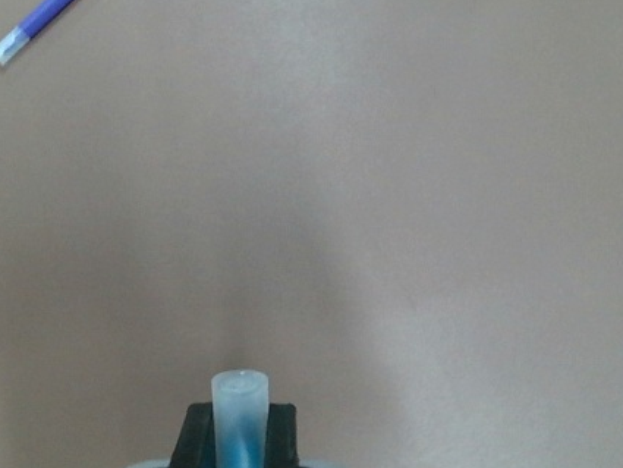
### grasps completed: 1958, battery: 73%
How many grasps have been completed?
1958 grasps

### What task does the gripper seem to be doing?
It seems to be picking up or holding a translucent, bluish cylindrical object.

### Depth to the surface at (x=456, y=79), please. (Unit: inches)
17.7

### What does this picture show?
It shows a black gripper with a translucent bluish cylinder between its fingers over a plain surface, with part of a blue-purple pen-like object in one corner.

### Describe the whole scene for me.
A plain greyish-beige surface fills most of the view. At the bottom, black gripper fingers are around a translucent, bluish cylindrical object, and a blue-purple pen-like object with a pale tip pokes in at the top left corner.

